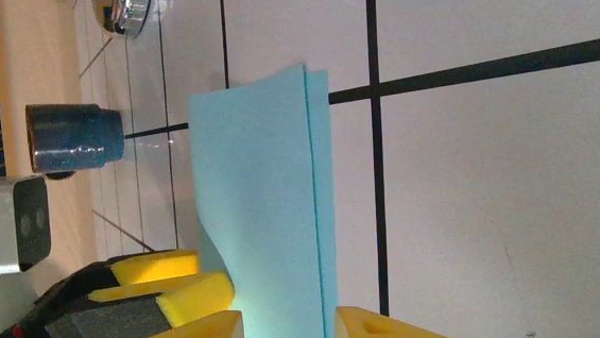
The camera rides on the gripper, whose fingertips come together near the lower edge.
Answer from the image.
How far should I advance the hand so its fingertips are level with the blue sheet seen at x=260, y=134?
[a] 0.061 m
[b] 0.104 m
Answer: [b]
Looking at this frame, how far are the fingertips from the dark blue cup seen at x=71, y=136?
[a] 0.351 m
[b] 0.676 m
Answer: [a]
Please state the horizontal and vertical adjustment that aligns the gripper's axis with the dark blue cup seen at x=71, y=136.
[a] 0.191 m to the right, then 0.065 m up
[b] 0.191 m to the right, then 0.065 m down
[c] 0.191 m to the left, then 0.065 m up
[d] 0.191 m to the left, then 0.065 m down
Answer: [d]
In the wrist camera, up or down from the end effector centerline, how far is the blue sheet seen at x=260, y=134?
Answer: 0.007 m up.
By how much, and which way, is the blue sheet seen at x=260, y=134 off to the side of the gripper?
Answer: 0.010 m to the left.
